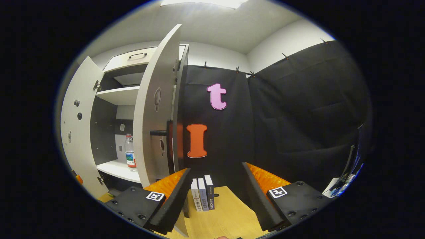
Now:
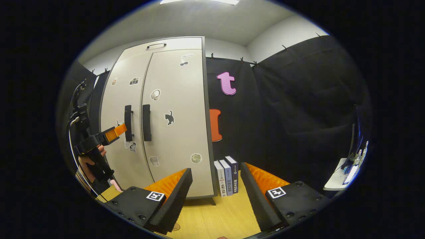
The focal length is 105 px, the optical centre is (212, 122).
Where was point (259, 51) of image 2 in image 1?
[259, 60]
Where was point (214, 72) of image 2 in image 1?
[204, 83]
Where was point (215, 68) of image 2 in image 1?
[205, 79]
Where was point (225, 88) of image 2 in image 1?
[215, 102]
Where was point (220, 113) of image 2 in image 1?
[206, 129]
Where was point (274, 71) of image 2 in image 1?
[271, 83]
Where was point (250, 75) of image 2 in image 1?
[244, 87]
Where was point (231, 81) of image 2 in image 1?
[222, 94]
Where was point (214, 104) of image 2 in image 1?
[200, 119]
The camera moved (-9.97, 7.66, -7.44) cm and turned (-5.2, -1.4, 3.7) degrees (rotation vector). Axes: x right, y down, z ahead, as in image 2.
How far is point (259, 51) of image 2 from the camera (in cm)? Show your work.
Same point in image 1: (259, 60)
Lens distortion: too large to triangulate
Estimated depth ≈ 130.5 cm
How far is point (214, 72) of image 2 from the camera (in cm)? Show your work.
Same point in image 1: (204, 83)
Lens distortion: too large to triangulate
Estimated depth ≈ 93.9 cm
